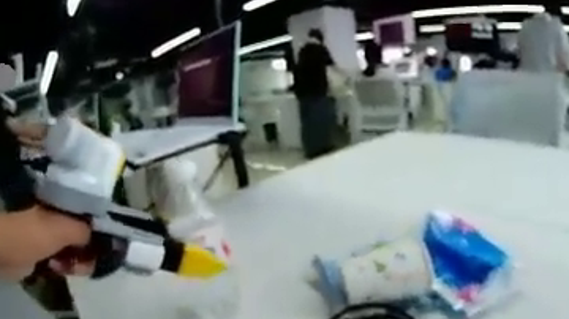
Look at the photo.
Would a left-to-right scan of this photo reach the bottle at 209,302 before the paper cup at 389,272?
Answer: Yes
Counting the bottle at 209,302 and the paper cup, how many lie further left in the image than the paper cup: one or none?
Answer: One
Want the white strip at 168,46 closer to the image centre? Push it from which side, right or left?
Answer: Left
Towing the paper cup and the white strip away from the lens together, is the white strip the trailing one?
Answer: No
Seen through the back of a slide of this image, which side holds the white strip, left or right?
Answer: Right
